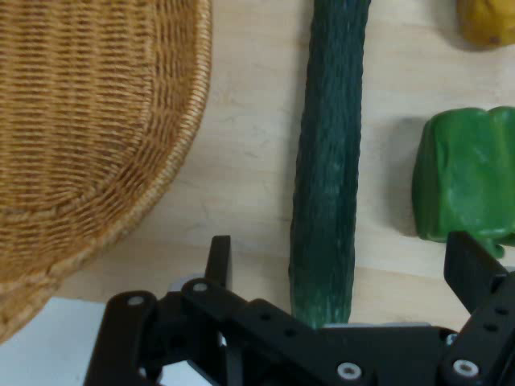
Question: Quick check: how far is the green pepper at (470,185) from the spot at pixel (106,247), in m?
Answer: It's about 0.194 m.

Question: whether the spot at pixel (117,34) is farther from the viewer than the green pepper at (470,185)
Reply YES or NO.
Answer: YES

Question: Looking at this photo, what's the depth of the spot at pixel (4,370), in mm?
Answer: 324 mm, roughly.

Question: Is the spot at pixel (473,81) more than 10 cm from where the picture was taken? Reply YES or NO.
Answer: YES

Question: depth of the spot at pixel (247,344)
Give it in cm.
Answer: Somewhere near 11.3 cm.

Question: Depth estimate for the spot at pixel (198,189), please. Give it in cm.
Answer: The camera is 32.6 cm from the spot at pixel (198,189).

